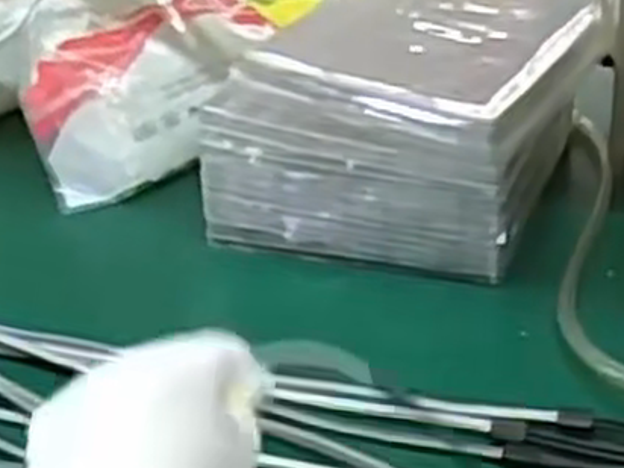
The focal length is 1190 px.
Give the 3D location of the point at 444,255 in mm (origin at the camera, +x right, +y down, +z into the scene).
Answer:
(90, 14, 799)

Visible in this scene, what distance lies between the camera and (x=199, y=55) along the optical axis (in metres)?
0.97

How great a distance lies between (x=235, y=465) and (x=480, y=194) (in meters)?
0.37

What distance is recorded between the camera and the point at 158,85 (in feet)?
3.15

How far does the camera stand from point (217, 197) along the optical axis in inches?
33.40

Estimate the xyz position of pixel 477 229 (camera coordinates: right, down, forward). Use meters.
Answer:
(0.110, -0.003, 0.784)

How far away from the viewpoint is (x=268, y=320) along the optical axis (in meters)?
0.88

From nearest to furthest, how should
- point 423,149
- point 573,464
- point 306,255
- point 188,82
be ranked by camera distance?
1. point 573,464
2. point 423,149
3. point 306,255
4. point 188,82

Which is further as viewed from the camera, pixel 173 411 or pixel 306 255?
pixel 306 255

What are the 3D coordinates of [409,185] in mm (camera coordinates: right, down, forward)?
(65, -32, 788)

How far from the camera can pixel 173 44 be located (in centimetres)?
96.4

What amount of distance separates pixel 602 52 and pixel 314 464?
44.9 cm

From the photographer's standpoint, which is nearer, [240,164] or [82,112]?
[240,164]

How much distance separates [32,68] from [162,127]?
0.11 metres

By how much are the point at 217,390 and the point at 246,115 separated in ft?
1.30

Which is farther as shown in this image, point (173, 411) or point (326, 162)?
point (326, 162)

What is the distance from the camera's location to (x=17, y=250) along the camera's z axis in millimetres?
1102

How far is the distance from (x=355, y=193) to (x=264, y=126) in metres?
0.08

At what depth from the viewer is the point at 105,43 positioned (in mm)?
952

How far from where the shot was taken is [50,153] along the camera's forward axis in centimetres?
94.3

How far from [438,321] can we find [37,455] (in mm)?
431

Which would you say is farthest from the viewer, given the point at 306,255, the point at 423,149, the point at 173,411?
the point at 306,255

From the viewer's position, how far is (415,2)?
3.168ft
